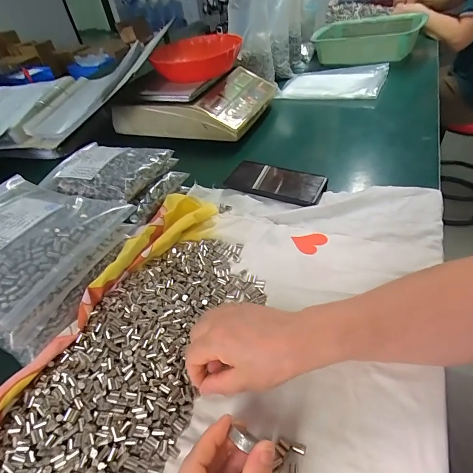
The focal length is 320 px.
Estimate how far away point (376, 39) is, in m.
0.880
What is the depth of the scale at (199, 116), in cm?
75.6
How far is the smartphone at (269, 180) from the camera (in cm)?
54.3
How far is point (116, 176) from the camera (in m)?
0.480
